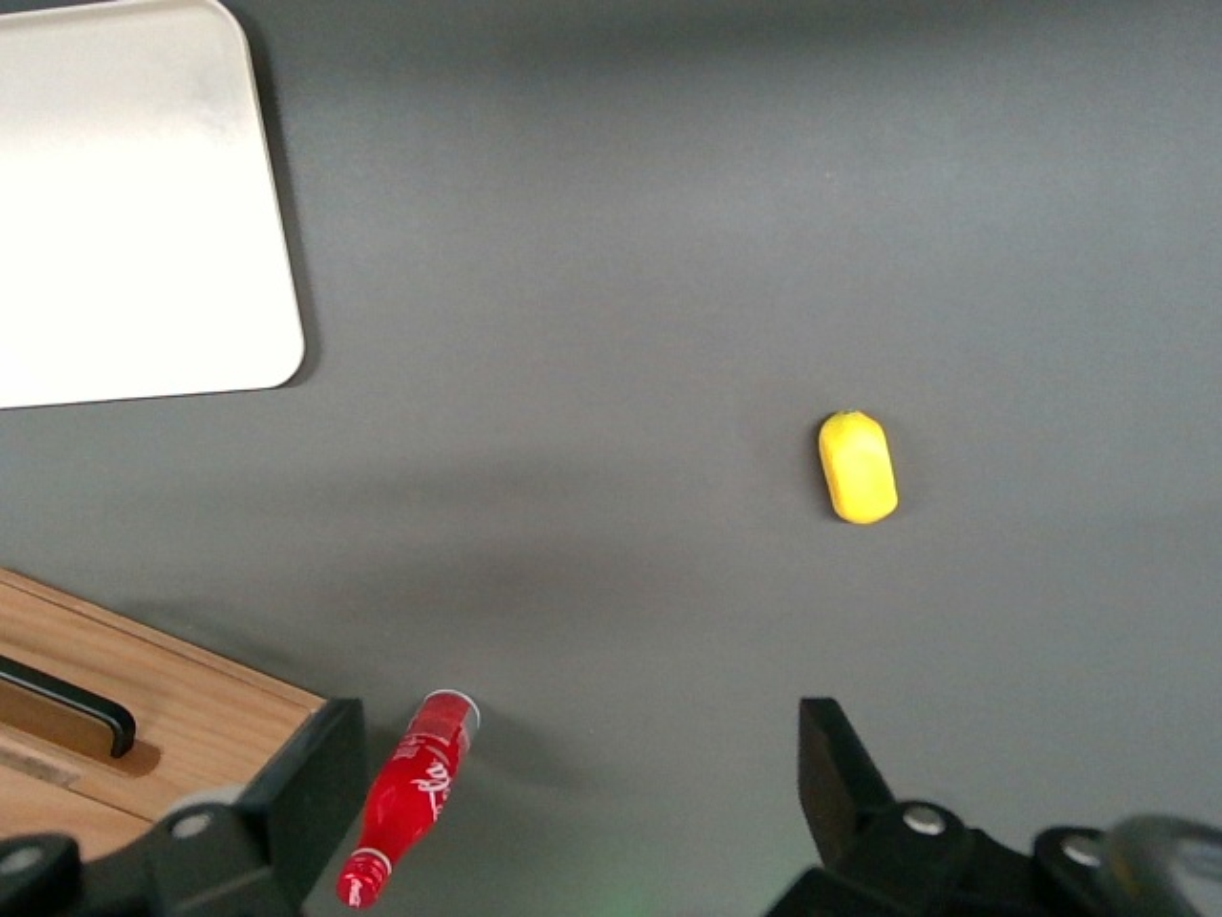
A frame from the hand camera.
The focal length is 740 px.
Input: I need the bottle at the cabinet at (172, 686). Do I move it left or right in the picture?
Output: left
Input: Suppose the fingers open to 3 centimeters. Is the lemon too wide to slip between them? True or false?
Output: True
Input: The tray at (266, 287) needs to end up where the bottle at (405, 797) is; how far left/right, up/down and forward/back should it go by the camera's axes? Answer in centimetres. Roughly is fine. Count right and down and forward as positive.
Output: 11, 36, -3
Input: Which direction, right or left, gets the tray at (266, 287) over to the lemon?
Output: right
